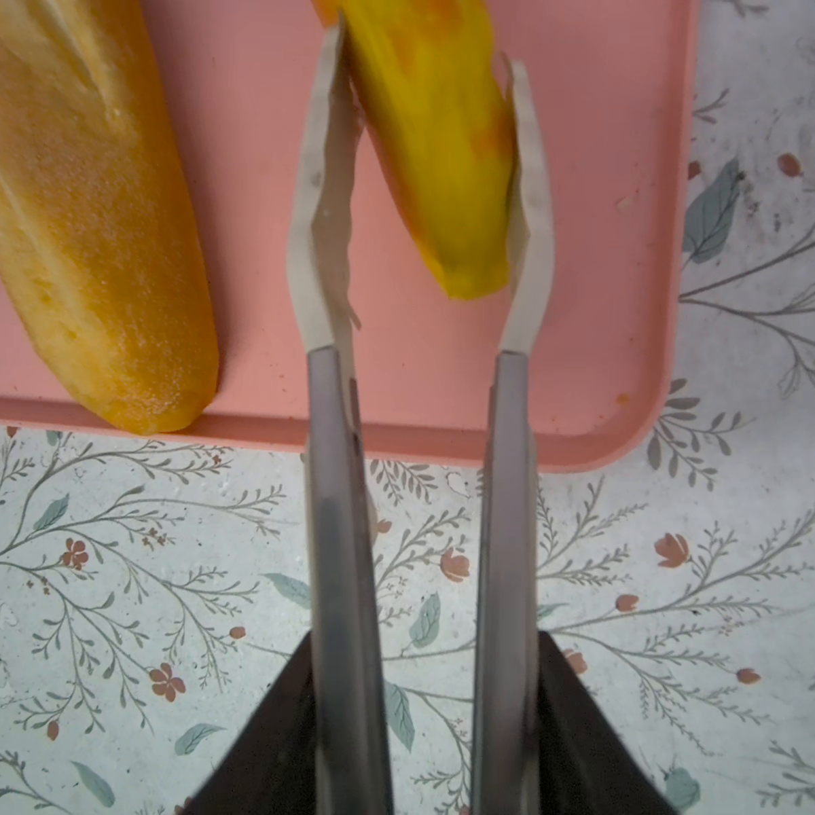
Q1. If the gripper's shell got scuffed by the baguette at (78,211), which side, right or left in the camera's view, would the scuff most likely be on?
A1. left

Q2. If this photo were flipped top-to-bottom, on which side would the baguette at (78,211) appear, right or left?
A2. left

